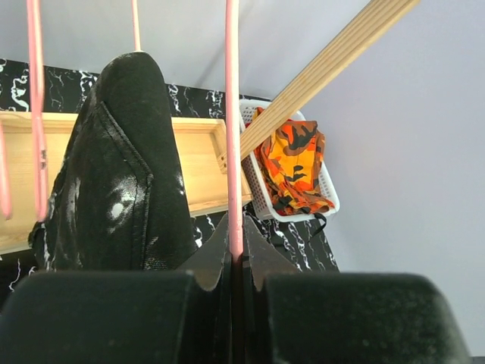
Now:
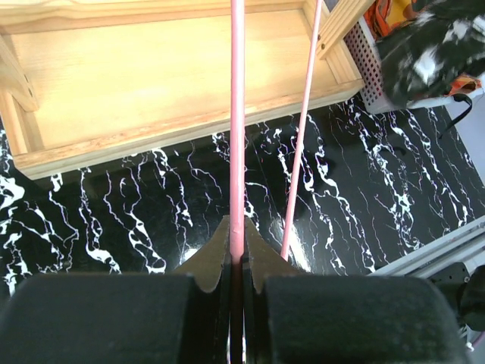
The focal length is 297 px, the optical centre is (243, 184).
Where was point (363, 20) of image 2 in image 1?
[252, 154]
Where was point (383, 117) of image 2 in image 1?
[268, 222]
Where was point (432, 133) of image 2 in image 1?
[306, 236]
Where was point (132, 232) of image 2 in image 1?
hidden
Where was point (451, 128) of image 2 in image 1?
[320, 233]
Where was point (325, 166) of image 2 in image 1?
hidden
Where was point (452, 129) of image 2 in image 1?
[321, 233]
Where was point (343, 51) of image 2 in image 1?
[239, 171]
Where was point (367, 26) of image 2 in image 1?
[256, 159]
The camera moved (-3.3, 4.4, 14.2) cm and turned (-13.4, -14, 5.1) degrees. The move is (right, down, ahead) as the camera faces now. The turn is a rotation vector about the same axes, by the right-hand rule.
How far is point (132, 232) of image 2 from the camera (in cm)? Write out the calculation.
Same point in image 1: hidden, so can't triangulate
Estimated depth ≈ 41.1 cm
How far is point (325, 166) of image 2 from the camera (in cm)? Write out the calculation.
Same point in image 1: hidden, so can't triangulate
Estimated depth ≈ 54.2 cm
